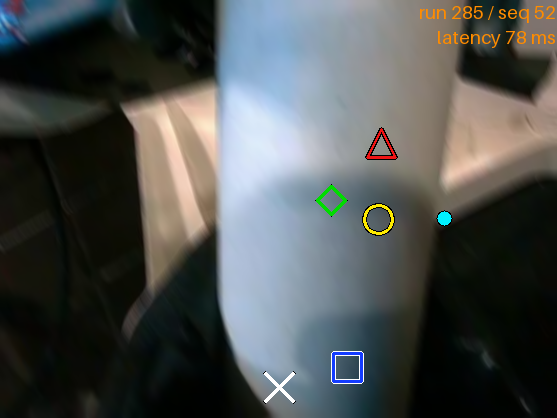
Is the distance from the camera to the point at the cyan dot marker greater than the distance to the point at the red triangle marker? yes
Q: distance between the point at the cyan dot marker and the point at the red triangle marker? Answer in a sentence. Measured point to point, the point at the cyan dot marker and the point at the red triangle marker are 26.1 centimeters apart.
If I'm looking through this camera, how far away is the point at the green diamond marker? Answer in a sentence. The distance between the lens and the point at the green diamond marker is 6.0 centimeters.
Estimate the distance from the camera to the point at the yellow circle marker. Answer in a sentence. The camera depth at the point at the yellow circle marker is 6.1 centimeters.
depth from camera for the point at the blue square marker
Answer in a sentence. Along the camera's viewing axis, the point at the blue square marker is 6.7 centimeters out.
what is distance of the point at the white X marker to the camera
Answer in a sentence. The camera sees the point at the white X marker at a depth of 6.9 centimeters.
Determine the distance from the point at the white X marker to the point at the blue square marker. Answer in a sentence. The distance from the point at the white X marker to the point at the blue square marker is 1.4 centimeters.
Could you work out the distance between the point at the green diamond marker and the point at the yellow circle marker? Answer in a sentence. The straight-line distance between the point at the green diamond marker and the point at the yellow circle marker is 0.9 centimeters.
